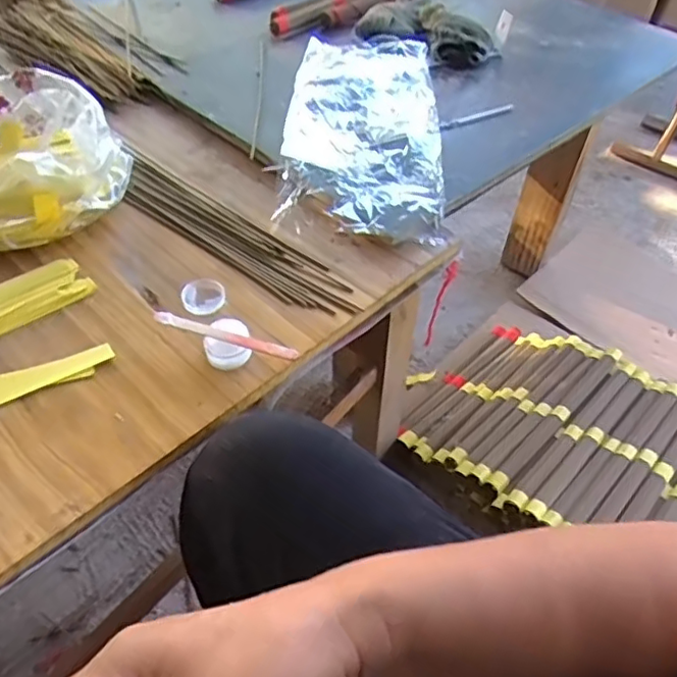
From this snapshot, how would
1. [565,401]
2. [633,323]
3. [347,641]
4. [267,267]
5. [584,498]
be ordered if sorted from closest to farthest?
[347,641], [267,267], [584,498], [565,401], [633,323]

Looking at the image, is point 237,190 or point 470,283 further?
point 470,283

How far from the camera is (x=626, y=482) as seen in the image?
29.93 inches

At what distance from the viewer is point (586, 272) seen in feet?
3.85

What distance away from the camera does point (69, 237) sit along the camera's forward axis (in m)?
0.59

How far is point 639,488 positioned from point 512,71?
1.896 ft

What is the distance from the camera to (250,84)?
798 millimetres

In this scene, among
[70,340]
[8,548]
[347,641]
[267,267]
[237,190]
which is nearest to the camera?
[347,641]

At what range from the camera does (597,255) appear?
120.5cm

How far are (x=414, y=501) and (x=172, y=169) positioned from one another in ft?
1.50

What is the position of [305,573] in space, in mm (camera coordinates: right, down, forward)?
(-21, 150, 394)

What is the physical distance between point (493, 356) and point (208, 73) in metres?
0.61

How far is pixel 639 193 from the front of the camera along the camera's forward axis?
4.615 ft

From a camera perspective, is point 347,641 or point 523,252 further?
point 523,252

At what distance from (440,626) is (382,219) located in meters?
0.43

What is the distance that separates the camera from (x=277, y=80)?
79.4 cm

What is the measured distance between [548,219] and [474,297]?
19.0cm

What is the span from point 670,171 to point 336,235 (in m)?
1.21

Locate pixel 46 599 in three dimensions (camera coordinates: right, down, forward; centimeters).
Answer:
(-37.3, 33.3, 78.8)

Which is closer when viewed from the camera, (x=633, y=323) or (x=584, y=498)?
(x=584, y=498)

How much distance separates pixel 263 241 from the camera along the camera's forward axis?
601 millimetres

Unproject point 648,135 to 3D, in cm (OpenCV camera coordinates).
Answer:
(82.3, -53.9, 163.4)

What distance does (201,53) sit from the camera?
84.3 centimetres
